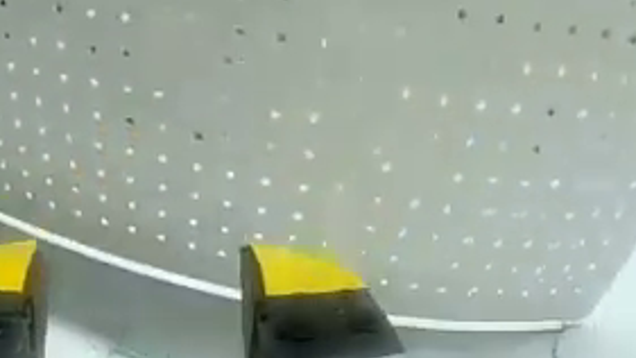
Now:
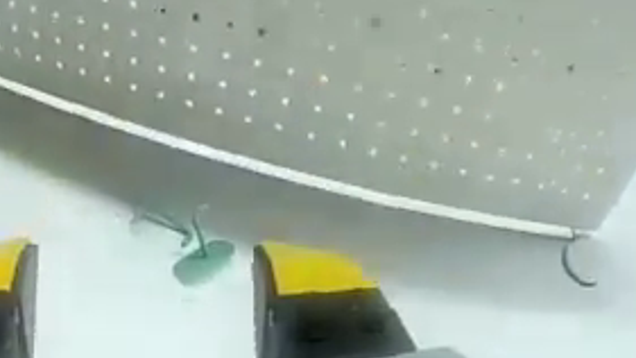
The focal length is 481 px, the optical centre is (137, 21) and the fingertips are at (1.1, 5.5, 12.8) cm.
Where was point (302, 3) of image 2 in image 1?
[271, 127]
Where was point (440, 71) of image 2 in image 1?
[420, 197]
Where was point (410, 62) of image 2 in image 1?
[389, 192]
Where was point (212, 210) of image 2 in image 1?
[185, 344]
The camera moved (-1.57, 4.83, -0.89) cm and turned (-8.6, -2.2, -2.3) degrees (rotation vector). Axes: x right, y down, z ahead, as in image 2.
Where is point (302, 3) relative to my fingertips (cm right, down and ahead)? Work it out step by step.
In image 1: (271, 127)
Lens distortion: too large to triangulate
Estimated depth ≈ 31.0 cm
Right of the camera ≈ 11.1 cm
Down from the camera ≈ -1.2 cm
From the fingertips = (right, down, depth) - fingertips = (11.1, -1.2, 31.0) - (1.1, 5.5, 12.8) = (10.0, -6.7, 18.2) cm
Between the fingers? no
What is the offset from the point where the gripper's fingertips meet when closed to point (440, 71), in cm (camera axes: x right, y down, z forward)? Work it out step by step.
In image 1: (420, 197)
Lens distortion: too large to triangulate
Estimated depth ≈ 27.7 cm
Right of the camera ≈ 20.4 cm
Down from the camera ≈ 3.4 cm
From the fingertips = (right, down, depth) - fingertips = (20.4, 3.4, 27.7) - (1.1, 5.5, 12.8) = (19.3, -2.1, 14.9) cm
Between the fingers? no
